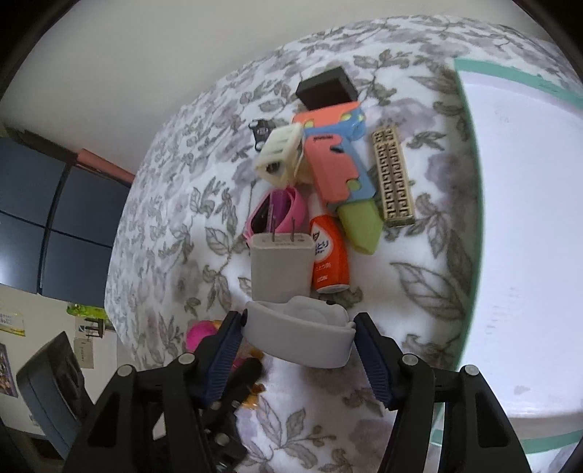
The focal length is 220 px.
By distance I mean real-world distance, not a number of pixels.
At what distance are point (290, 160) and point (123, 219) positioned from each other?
26.71 inches

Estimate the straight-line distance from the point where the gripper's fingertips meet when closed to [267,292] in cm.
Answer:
2.9

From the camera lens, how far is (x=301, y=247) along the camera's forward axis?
0.14m

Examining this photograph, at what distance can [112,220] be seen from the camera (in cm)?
111.3

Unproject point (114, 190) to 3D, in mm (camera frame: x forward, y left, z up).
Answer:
(1117, 1244, 456)

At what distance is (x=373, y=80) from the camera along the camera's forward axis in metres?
0.18

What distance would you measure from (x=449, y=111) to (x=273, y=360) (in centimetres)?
26.6

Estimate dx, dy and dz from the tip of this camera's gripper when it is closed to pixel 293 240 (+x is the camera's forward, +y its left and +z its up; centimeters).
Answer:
(1.9, 0.3, 4.7)

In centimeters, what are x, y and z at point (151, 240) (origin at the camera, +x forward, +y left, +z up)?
(35.8, 27.2, 3.0)

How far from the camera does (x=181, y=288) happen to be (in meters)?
0.26

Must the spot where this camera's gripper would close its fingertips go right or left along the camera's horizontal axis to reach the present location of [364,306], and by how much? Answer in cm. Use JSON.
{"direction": "right", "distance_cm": 4.6}

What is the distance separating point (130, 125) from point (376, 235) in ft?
3.67

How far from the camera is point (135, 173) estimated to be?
47.72 inches

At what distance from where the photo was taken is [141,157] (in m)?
0.97

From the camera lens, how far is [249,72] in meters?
0.34

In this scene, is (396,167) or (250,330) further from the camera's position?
(396,167)

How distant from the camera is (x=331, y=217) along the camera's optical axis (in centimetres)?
15.8

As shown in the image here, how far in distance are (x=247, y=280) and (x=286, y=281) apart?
0.230ft

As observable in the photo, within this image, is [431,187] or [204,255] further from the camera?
[204,255]

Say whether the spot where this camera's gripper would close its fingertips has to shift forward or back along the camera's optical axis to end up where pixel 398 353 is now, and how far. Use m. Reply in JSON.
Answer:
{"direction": "back", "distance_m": 0.051}

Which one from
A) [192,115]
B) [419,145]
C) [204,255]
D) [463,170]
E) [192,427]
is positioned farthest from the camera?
[192,115]

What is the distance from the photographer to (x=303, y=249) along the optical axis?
14.1cm

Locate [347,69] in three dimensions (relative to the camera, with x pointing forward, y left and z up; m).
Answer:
(0.200, -0.064, 0.232)

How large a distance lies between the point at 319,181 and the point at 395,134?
7.3cm

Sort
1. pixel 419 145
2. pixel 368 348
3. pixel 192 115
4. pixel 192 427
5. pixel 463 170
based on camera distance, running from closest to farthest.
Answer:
pixel 192 427
pixel 368 348
pixel 463 170
pixel 419 145
pixel 192 115

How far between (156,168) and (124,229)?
0.702 feet

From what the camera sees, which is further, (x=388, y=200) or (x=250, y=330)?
(x=388, y=200)
